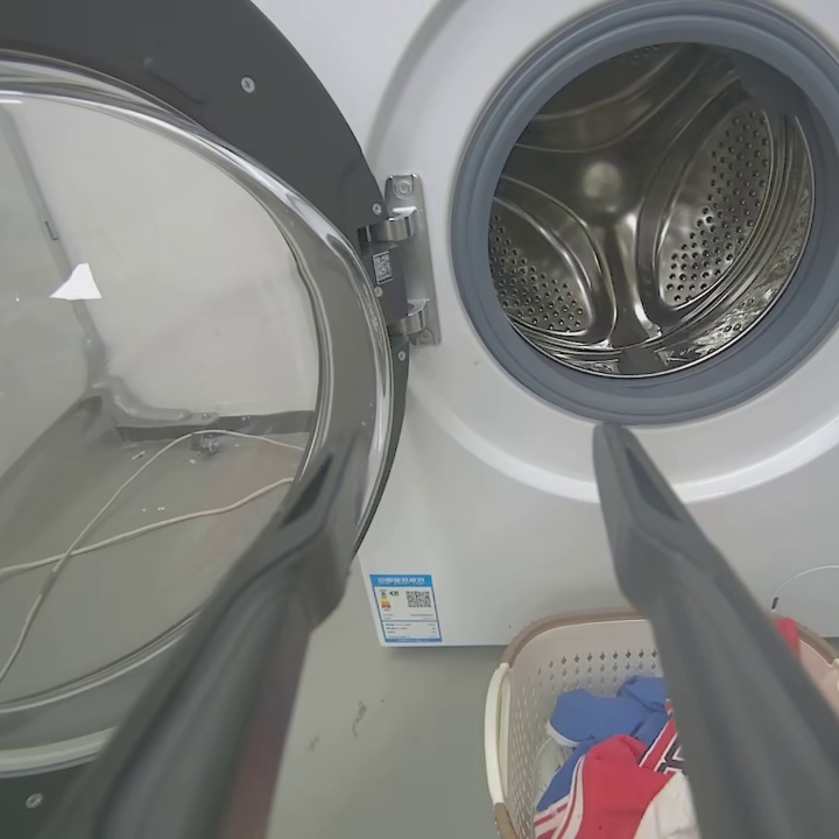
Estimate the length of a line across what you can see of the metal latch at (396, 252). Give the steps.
True size ≈ 12.7 cm
Edges: (387, 179), (408, 339)
Size in the image = √((408 - 387)² + (339 - 179)²) = 161 px
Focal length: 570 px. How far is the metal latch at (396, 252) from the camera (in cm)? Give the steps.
Distance = focal length × true size / size in the image = 570 × 12.7 / 161 = 45.0 cm
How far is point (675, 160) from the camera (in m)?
0.761
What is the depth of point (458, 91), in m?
0.421
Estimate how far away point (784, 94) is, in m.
0.421
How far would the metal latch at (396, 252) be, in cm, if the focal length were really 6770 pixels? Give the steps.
Distance = focal length × true size / size in the image = 6770 × 12.7 / 161 = 534.0 cm
